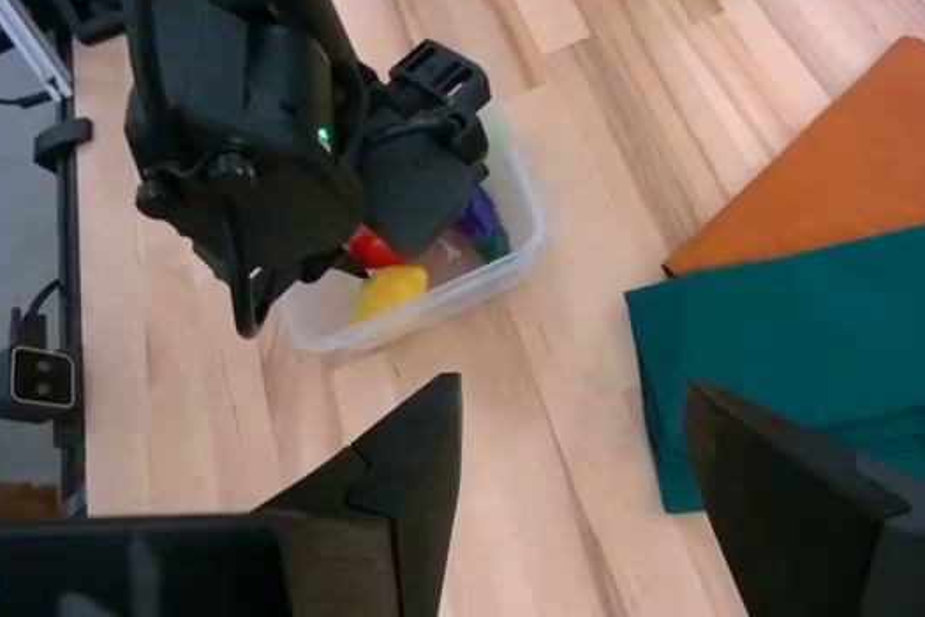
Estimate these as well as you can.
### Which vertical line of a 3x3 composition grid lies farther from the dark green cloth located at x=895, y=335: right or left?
left

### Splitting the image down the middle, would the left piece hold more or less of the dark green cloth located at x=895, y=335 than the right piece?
less

